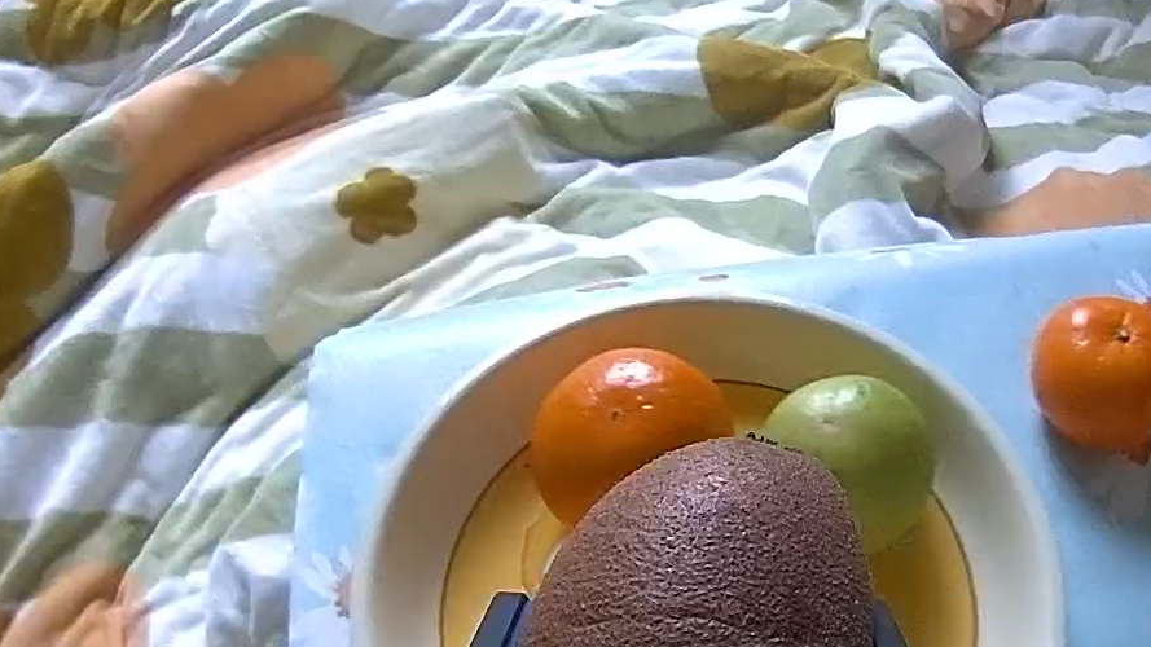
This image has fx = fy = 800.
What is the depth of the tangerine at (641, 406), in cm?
22.6
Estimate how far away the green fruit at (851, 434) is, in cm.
23.2
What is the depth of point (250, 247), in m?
0.535
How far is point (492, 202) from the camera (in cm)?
61.3
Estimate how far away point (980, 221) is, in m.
0.587
